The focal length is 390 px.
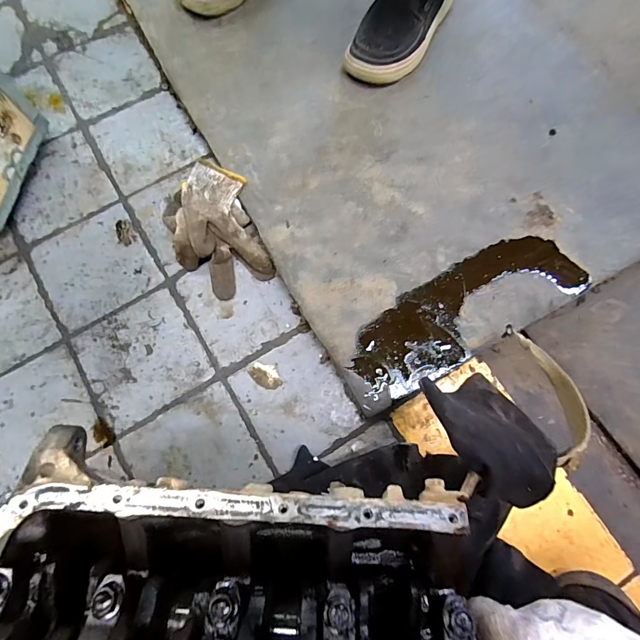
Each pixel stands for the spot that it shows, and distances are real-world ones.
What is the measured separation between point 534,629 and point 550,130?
0.663 m

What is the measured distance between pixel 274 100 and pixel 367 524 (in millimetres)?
611

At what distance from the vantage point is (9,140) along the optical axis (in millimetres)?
541

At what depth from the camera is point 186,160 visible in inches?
24.11

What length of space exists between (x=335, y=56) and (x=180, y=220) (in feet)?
1.305

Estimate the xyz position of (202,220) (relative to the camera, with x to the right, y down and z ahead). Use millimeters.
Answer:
(-161, -137, 541)

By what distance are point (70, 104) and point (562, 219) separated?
790 millimetres

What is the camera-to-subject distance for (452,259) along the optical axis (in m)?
0.562

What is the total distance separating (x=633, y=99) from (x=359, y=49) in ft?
1.508

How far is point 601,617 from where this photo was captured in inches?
10.67

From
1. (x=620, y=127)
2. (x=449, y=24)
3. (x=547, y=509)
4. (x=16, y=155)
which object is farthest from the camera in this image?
(x=449, y=24)

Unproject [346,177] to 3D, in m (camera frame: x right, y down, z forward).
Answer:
(0.040, -0.212, 0.590)

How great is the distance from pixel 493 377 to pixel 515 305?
0.108m

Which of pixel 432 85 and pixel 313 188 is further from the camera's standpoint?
pixel 432 85

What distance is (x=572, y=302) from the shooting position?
561mm

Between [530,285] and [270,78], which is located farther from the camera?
[270,78]

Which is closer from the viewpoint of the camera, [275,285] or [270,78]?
[275,285]

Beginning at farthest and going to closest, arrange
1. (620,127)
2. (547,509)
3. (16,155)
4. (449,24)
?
1. (449,24)
2. (620,127)
3. (16,155)
4. (547,509)

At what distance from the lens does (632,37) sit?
0.701 meters

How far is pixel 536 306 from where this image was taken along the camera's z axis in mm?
551

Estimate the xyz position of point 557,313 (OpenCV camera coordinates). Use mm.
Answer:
(337, -10, 561)

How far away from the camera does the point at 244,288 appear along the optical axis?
552 millimetres

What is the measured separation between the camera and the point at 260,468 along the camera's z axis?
1.613ft
